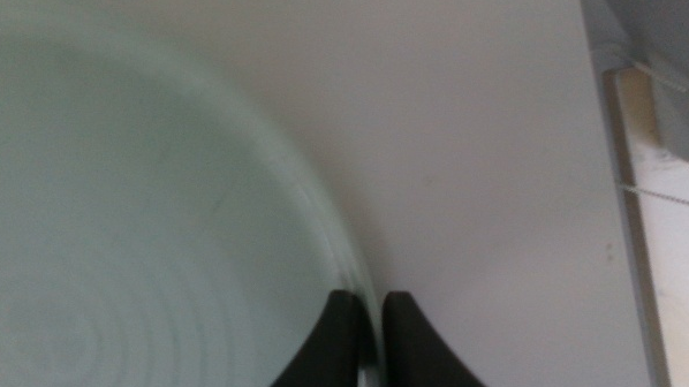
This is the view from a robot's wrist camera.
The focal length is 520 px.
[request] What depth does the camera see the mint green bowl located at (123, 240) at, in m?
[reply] I'd say 0.12 m.
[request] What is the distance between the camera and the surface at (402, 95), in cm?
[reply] Approximately 12 cm.
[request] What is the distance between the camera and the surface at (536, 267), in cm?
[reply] It's 12 cm away.
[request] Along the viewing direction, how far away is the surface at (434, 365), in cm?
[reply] Estimated at 8 cm.
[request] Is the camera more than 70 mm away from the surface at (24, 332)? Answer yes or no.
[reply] yes
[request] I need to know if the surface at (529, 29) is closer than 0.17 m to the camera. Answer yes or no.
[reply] yes
